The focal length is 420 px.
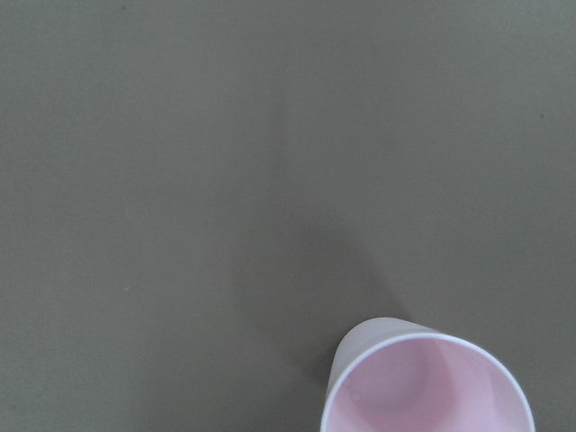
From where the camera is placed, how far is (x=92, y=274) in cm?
23.6

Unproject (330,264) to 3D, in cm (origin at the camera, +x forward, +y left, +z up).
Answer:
(23.1, -2.3, -2.5)

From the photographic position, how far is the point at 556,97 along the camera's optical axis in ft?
0.75

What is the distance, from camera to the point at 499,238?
0.745ft

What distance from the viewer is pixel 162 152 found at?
0.24 metres

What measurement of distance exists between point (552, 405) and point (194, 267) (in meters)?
0.21

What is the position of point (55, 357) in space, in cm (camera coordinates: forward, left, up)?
(23.5, 13.1, -7.8)

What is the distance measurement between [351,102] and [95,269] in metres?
0.17

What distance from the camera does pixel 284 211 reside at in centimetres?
23.3

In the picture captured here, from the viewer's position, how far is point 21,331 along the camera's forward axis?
0.24 metres

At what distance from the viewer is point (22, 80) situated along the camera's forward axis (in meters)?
0.24

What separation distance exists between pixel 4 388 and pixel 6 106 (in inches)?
6.38

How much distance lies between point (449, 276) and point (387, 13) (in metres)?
0.15

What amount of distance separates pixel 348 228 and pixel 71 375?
0.18 meters

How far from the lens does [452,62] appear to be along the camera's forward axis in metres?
0.23

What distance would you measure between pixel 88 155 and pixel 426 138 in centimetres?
19.1

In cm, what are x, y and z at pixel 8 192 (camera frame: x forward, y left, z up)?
(24.1, 16.2, 1.5)

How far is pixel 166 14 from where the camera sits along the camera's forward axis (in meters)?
0.24
